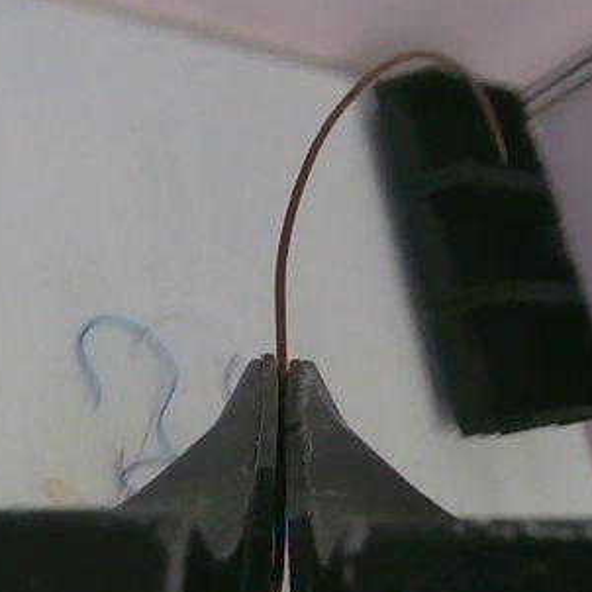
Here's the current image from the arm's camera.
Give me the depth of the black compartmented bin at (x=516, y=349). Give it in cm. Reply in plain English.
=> Looking through the camera, the black compartmented bin at (x=516, y=349) is about 71.5 centimetres away.
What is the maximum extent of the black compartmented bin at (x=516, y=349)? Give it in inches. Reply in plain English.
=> Lengthwise, the black compartmented bin at (x=516, y=349) comes in at around 14.3 inches.
